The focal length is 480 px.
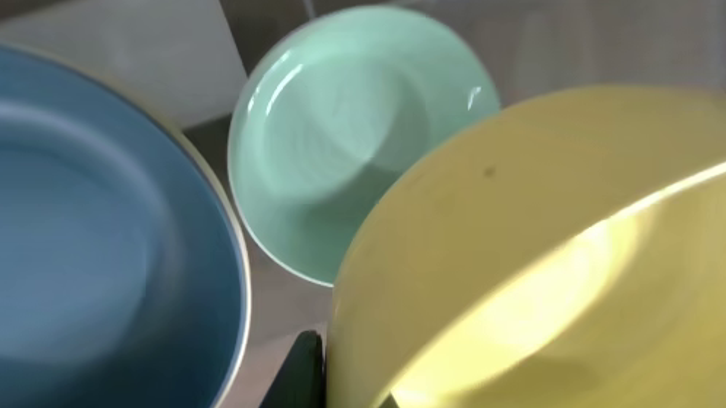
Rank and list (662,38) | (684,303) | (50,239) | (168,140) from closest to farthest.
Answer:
(684,303) → (168,140) → (50,239) → (662,38)

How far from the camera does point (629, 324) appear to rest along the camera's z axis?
13.3 cm

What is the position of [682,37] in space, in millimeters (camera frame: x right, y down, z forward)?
(199, -105, 302)

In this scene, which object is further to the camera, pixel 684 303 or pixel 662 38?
pixel 662 38

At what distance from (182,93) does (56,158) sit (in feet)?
0.218

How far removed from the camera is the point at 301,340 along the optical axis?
88 millimetres

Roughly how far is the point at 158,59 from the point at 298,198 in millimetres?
99

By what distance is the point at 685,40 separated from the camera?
0.996 feet

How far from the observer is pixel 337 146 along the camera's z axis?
0.801ft

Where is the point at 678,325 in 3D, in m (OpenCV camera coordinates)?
(0.082, 0.032, 0.129)

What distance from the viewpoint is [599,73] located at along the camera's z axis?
0.295m

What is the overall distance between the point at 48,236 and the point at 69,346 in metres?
0.059

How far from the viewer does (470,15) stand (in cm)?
26.4

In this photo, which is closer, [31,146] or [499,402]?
[499,402]

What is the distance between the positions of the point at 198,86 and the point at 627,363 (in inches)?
8.41

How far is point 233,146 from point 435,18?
135mm

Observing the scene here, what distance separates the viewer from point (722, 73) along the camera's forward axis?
31.8 centimetres

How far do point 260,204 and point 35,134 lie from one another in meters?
0.103

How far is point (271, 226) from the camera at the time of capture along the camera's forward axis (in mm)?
230

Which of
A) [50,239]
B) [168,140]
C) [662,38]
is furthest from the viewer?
[662,38]

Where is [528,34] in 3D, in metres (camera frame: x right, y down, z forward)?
(0.095, -0.098, 0.276)

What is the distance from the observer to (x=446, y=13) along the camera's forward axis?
0.260 metres
